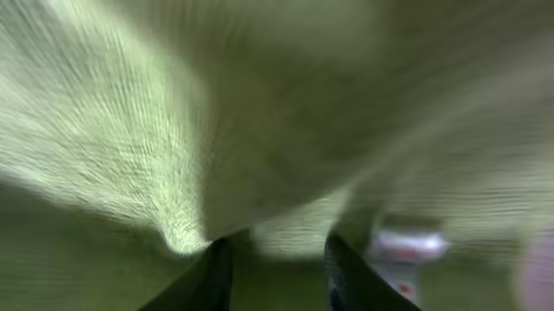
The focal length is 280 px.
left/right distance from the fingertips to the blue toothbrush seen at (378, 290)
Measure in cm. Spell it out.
Not visible
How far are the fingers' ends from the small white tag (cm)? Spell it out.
Five centimetres
